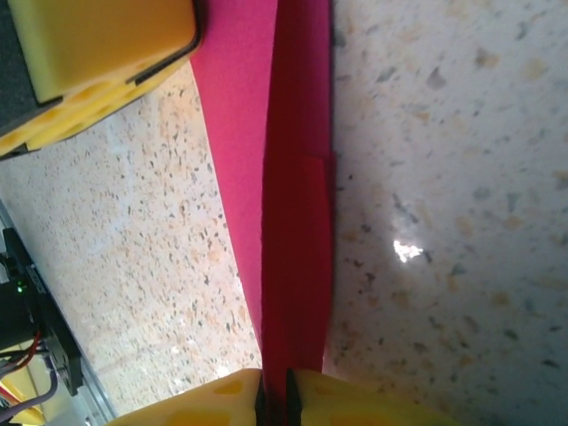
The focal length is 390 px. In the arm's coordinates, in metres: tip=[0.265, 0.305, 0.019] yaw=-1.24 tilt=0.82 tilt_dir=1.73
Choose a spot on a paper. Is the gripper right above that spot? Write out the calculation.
Paper: pixel (262, 62)
Where the gripper would land: (313, 364)
Gap right in the image ≈ -0.011 m
Gap up in the image ≈ 0.073 m
Image right, in the arm's axes = (cos(yaw), sin(yaw)) = (cos(-1.24), sin(-1.24)) = (0.325, -0.946)
Image up, in the arm's axes = (-sin(yaw), cos(yaw)) = (0.946, 0.325)
Move = gap right * image right + gap up * image up = -0.011 * (0.325, -0.946) + 0.073 * (0.946, 0.325) = (0.065, 0.034) m
Target = tip + move = (0.265, 0.305) + (0.065, 0.034) = (0.330, 0.339) m
Distance to move = sqrt(0.065^2 + 0.034^2) = 0.073 m
Lined up (within 0.02 m)? 0.073 >= 0.02, so no
